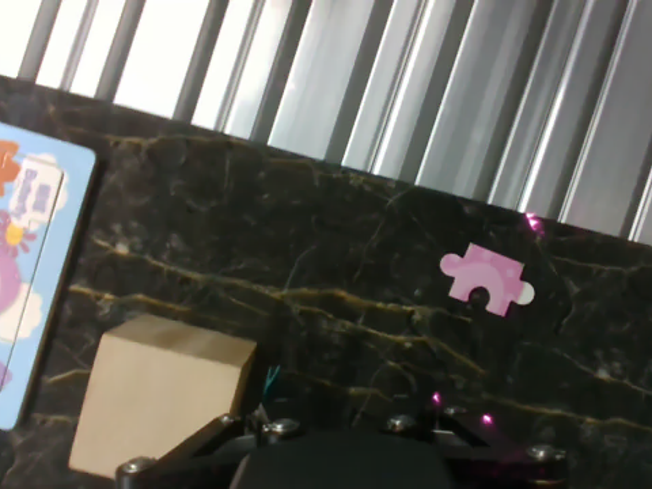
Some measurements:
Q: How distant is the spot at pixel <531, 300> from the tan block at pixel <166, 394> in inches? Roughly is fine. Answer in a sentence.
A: I get 7 in.
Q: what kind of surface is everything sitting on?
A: it's a dark, marble-look surface with gold-brown veins.
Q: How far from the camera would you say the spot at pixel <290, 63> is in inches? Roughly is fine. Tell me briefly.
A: About 13 in.
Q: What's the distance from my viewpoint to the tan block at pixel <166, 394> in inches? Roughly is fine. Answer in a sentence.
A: Its depth is about 10 in.
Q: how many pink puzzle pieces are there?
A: just one
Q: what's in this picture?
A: a robot gripper's view of a pink jigsaw piece, a tan block and part of a light blue board with cartoon pictures, with ridged silvery panels along the top.
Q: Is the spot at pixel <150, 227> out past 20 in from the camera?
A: no
